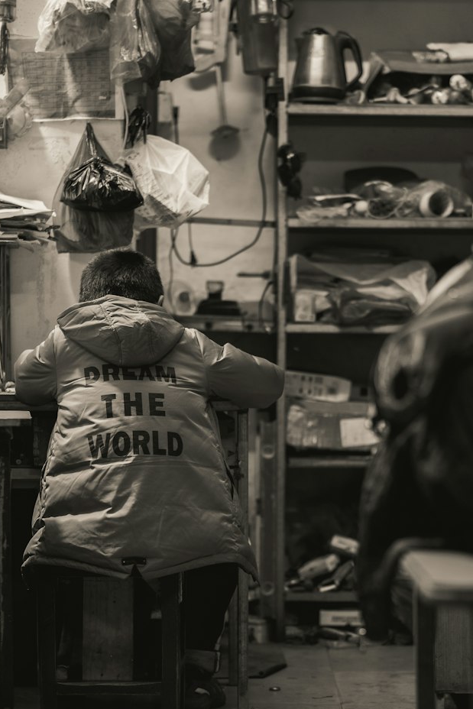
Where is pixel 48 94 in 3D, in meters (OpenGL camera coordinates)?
(-0.70, 0.97, -4.61)

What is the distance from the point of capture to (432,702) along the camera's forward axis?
2552 mm

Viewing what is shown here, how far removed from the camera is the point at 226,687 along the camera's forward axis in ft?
14.7

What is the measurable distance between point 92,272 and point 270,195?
2.03 m

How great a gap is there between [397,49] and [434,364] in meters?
4.18

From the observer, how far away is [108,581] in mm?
3946

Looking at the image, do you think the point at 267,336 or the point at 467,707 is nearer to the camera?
the point at 467,707

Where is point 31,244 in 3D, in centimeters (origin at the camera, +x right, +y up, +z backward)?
(-73, 39, -443)

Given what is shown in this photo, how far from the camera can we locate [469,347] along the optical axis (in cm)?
195

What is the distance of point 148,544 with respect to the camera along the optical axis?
359 centimetres

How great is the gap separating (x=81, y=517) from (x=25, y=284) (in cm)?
129

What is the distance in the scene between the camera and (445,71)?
541 cm

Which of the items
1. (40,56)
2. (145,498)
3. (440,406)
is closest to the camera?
(440,406)

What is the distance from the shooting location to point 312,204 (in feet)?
17.9

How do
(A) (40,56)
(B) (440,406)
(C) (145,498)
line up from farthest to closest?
(A) (40,56), (C) (145,498), (B) (440,406)

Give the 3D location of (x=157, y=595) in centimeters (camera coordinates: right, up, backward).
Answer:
(-25, -75, -388)

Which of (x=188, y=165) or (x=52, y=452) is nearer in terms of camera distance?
(x=52, y=452)

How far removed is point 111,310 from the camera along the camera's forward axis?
3795 millimetres

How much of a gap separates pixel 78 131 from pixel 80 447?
1458 mm

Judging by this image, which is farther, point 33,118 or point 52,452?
point 33,118

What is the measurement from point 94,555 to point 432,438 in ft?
5.94

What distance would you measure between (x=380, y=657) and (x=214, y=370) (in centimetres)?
174

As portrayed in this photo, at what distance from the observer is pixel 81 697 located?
13.5 ft
